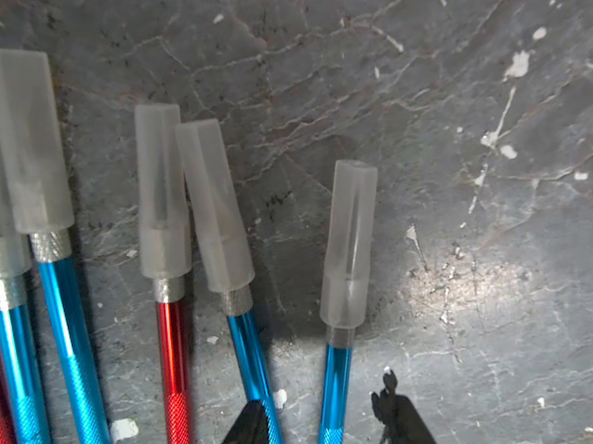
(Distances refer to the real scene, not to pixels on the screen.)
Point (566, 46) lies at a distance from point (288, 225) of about 8 cm.
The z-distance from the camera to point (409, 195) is 10 cm.
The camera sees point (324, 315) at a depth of 11 cm.
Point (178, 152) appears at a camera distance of 10 cm.
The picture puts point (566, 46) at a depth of 9 cm.
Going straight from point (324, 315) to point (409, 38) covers 7 cm.
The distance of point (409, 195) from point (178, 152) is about 6 cm.
